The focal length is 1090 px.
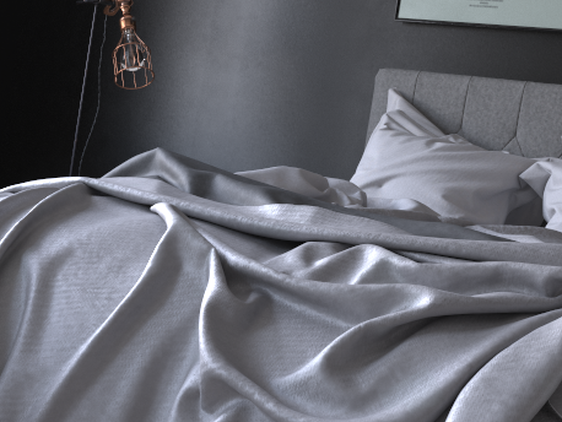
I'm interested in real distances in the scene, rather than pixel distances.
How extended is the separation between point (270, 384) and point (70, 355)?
451 millimetres

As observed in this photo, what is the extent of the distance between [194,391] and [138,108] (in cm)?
376

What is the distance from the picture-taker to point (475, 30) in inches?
188

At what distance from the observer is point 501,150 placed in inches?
178

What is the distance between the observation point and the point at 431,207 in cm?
401

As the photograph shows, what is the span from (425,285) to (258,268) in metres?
0.32

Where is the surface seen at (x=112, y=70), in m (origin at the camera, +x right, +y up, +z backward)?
(-0.90, 0.75, -5.76)

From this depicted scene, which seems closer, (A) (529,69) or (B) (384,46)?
(A) (529,69)

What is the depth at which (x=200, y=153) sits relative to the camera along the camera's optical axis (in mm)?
5462

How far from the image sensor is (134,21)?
15.5 ft

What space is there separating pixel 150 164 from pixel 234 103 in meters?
2.32

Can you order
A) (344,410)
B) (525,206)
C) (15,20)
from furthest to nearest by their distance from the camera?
(15,20), (525,206), (344,410)

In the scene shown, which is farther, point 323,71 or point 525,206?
point 323,71

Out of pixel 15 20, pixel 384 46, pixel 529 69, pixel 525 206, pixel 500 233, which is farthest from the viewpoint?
pixel 15 20

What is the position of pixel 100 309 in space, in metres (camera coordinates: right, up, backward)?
(-0.38, -0.21, -2.26)

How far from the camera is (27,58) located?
606 centimetres

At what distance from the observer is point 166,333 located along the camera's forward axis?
2183 millimetres

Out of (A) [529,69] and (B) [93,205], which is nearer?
(B) [93,205]

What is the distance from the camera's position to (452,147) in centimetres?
421

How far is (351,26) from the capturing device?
16.6 ft

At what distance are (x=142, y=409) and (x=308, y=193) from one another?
1.42m

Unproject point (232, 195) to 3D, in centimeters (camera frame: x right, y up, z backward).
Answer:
(-13, 4, -281)

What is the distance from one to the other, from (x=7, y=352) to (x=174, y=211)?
1.54 feet
